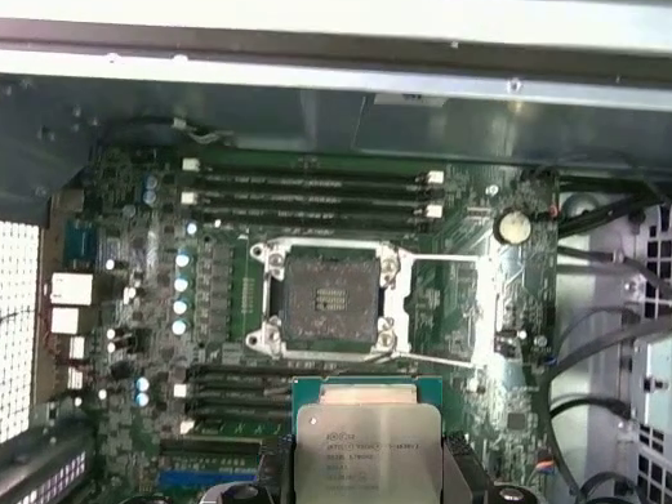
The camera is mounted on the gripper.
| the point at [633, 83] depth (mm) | 178 |
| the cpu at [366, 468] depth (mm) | 149 |
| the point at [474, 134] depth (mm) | 265 |
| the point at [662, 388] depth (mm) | 242 |
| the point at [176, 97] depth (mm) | 221 |
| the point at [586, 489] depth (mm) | 313 |
